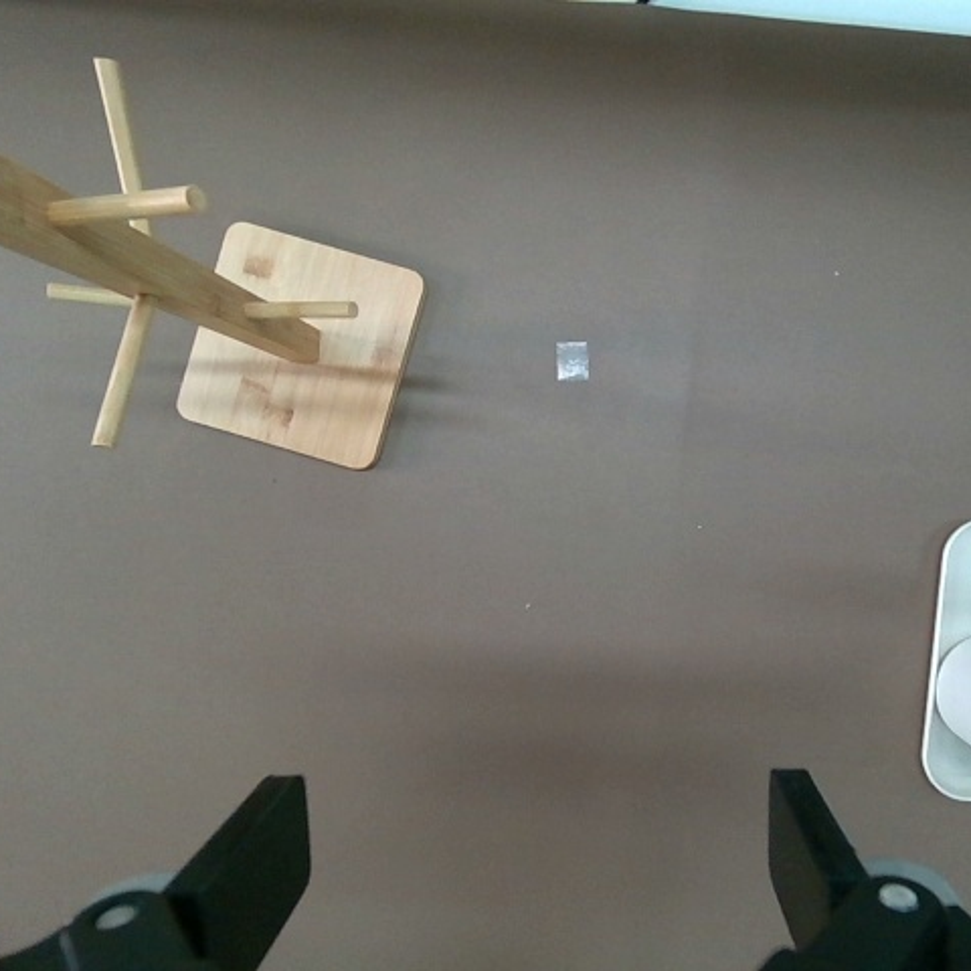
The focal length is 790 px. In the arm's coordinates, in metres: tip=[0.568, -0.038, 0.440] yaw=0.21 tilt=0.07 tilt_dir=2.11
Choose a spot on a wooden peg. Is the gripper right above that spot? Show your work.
Wooden peg: pixel (179, 201)
Spot straight below the gripper: (594, 561)
Gap right in the picture ≈ -0.138 m
Gap up in the picture ≈ 0.168 m
Picture right, in the arm's axes = (cos(yaw), sin(yaw)) = (cos(0.21), sin(0.21)) = (0.978, 0.208)
Picture up, in the arm's axes = (-sin(yaw), cos(yaw)) = (-0.208, 0.978)
Move = gap right × picture right + gap up × picture up = -0.138 × (0.978, 0.208) + 0.168 × (-0.208, 0.978) = (-0.170, 0.136) m
New position = tip + move = (0.568, -0.038) + (-0.170, 0.136) = (0.398, 0.098) m
Distance to move = √((-0.170)² + 0.136²) = 0.218 m
Lined up (within 0.02 m)? 0.218 ≥ 0.02, so no
